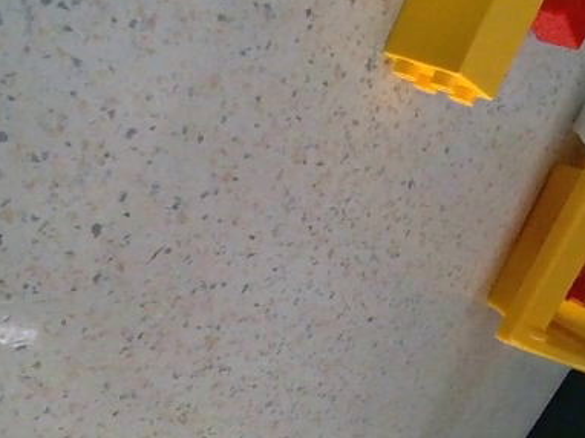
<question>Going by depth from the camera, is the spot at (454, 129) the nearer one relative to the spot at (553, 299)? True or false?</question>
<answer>true</answer>
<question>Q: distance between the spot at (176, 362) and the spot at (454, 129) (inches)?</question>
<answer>roughly 6.4 inches</answer>
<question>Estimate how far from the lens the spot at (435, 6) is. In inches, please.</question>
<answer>roughly 8.3 inches</answer>
